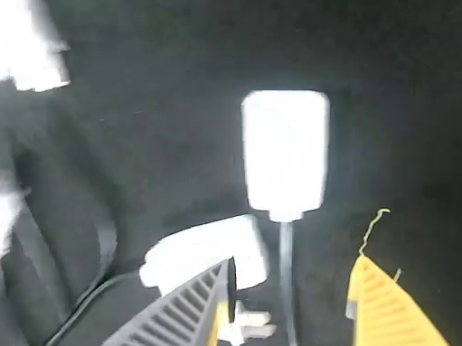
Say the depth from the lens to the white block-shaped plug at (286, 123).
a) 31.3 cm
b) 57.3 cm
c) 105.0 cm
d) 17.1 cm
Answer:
d
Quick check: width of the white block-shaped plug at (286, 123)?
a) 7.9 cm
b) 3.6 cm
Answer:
b
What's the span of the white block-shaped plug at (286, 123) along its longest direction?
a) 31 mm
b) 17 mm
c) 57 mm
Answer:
c
